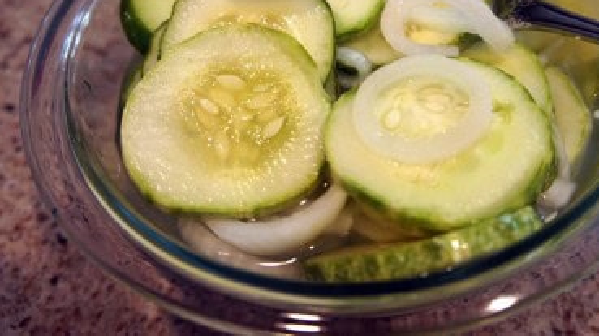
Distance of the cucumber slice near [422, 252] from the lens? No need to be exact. 231mm
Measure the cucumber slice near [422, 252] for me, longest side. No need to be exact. 47mm
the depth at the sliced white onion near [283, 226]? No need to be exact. 249mm
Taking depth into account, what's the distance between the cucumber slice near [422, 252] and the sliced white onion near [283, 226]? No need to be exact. 34mm
